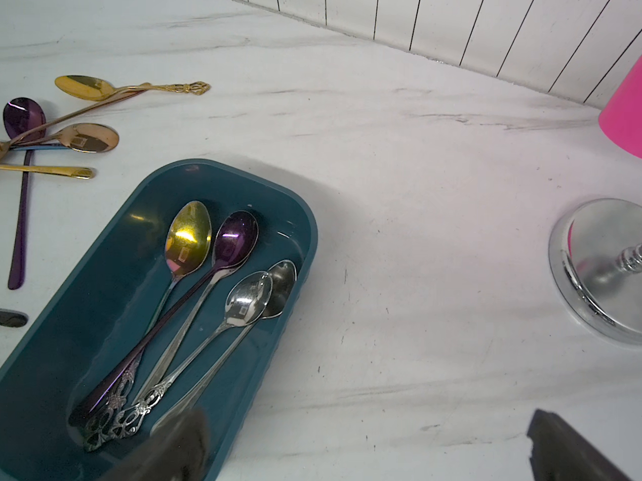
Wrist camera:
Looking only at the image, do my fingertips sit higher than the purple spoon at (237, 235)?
No.
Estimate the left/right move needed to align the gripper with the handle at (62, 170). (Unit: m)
0.329 m to the left, more or less.
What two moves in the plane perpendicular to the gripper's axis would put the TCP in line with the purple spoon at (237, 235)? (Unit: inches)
Shift 4.9 in to the left and 2.1 in down.
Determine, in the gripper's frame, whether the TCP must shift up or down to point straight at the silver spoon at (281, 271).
In the end effector's frame, pointing straight at the silver spoon at (281, 271) requires the gripper to move down.
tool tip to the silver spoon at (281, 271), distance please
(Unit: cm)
About 23.5 cm.
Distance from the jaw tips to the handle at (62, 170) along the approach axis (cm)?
Roughly 29.0 cm ahead of the tips.
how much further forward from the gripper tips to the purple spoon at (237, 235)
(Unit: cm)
The purple spoon at (237, 235): 22.3 cm.
